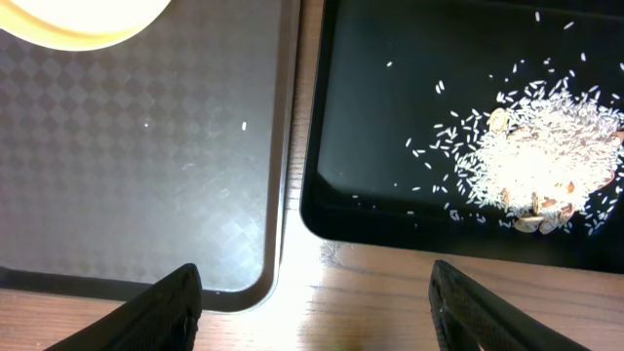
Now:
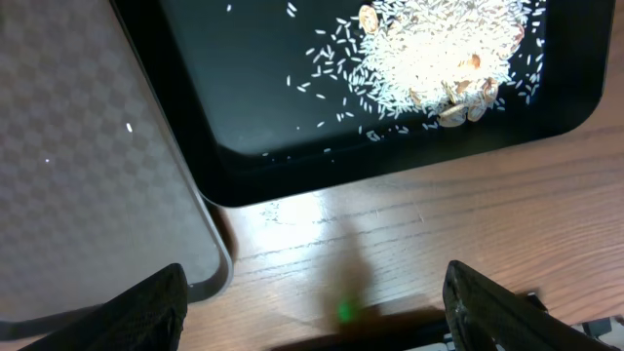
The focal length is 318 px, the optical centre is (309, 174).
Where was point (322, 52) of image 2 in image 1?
[447, 130]
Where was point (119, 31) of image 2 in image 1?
[283, 43]
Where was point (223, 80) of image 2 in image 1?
[352, 120]
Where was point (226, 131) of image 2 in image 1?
[330, 163]
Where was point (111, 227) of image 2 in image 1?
[171, 209]
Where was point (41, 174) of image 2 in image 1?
[132, 134]
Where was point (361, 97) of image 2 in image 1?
[460, 179]
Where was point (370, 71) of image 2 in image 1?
[478, 161]
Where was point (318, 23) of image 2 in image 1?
[455, 107]
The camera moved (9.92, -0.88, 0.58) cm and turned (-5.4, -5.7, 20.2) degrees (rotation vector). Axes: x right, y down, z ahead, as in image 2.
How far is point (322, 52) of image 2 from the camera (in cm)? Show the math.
In image 1: (447, 130)
Lens distortion: small
Corrected for the turn = (447, 130) rotated by (5.4, 5.7, -20.2) degrees = (458, 42)
Parallax in x = 458 − 322 = 136 px
Pixels from centre = 458 − 309 = 149 px
Depth = (focal length × move right − pixels from centre × move ahead) ÷ parallax = (318 × 9.92 − 149 × 0.58) ÷ 136 = (3154.56 − 86.42) ÷ 136 = 3068.14 ÷ 136 = 22.6 cm
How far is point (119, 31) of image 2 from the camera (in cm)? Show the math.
In image 1: (283, 43)
Lens distortion: small
Corrected for the turn = (283, 43) rotated by (5.4, 5.7, -20.2) degrees = (263, 21)
Parallax in x = 263 − 119 = 144 px
Pixels from centre = 263 − 309 = -46 px
Depth = (focal length × move right − pixels from centre × move ahead) ÷ parallax = (318 × 9.92 − (-46) × 0.58) ÷ 144 = (3154.56 − (-26.68)) ÷ 144 = 3181.24 ÷ 144 = 22.1 cm
